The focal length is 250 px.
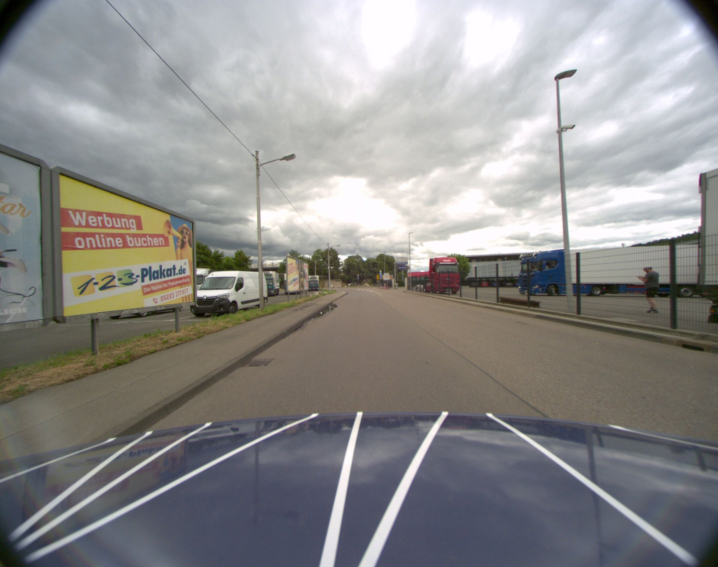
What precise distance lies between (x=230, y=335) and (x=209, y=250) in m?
67.4

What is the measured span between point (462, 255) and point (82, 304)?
233 ft

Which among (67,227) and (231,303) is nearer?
(67,227)

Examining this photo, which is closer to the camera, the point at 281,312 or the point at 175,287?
the point at 175,287

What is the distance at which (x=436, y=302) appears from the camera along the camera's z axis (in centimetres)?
1891

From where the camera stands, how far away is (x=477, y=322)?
31.9ft

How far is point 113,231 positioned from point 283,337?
15.6 ft

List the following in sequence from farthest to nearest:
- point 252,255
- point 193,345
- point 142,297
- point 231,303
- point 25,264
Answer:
point 252,255 → point 231,303 → point 193,345 → point 142,297 → point 25,264

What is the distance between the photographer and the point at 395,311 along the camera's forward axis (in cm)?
1468

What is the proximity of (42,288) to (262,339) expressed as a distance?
14.3ft

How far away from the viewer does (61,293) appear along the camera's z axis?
452 cm

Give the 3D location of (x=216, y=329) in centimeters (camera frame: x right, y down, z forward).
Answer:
(-498, 148, 872)

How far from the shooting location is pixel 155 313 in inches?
258

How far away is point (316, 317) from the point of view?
13.5 m

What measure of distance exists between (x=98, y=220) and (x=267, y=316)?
25.9ft

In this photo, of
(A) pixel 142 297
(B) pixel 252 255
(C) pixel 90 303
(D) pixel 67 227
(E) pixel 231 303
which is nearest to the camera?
(D) pixel 67 227

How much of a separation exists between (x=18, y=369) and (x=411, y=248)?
3900cm

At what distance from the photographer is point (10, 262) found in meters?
3.87

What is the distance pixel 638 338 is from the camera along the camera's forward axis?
6.13 metres

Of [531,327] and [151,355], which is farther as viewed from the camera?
[531,327]

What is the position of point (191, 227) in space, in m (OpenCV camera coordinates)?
(-5.38, -1.86, 8.04)

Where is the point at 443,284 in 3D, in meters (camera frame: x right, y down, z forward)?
(7.36, -0.19, 22.34)

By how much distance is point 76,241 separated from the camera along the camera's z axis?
4.74m
